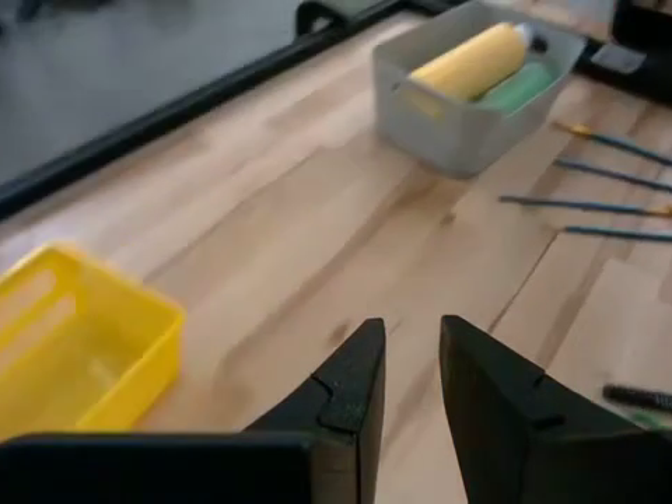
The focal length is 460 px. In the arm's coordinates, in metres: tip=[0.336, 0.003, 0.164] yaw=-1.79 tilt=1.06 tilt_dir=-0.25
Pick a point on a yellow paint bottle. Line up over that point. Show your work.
Yellow paint bottle: pixel (468, 70)
Going straight down, the gripper lands: below the picture
Offset right in the picture ~ 0.086 m
Offset up in the picture ~ 0.345 m
Picture right, in the arm's axes = (cos(yaw), sin(yaw)) = (cos(-1.79), sin(-1.79)) = (-0.217, -0.976)
Picture up, in the arm's axes = (-sin(yaw), cos(yaw)) = (0.976, -0.217)
Move = offset right * picture right + offset up * picture up = 0.086 * (-0.217, -0.976) + 0.345 * (0.976, -0.217) = (0.318, -0.159) m
Target = tip + move = (0.336, 0.003) + (0.318, -0.159) = (0.654, -0.156) m
Distance to move = sqrt(0.318**2 + (-0.159)**2) = 0.356 m
Lined up already (within 0.02 m)? 0.356 >= 0.02, so no
